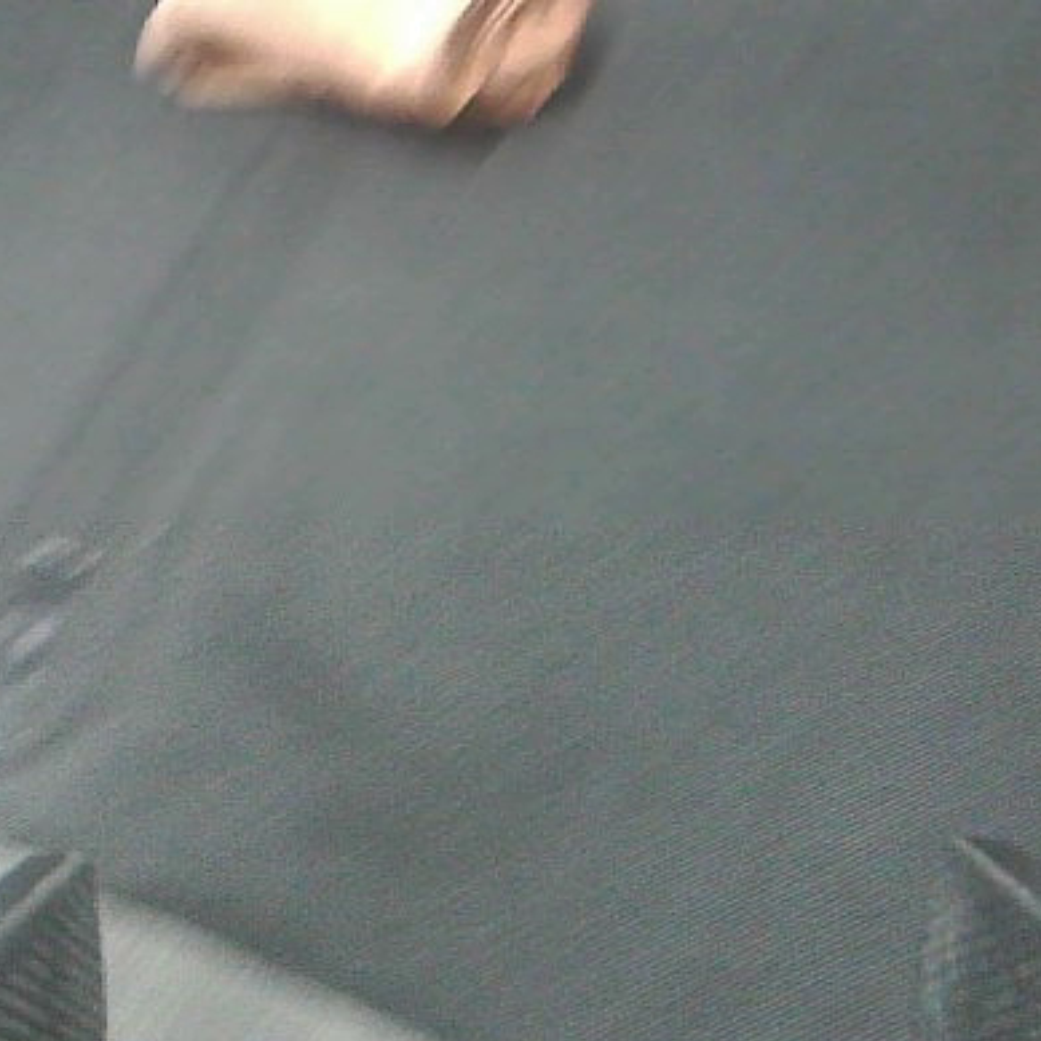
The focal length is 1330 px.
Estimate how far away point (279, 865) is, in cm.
39.6
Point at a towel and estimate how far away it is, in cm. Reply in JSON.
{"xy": [397, 60], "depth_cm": 52.5}
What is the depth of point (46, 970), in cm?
10.5
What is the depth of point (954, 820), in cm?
37.8
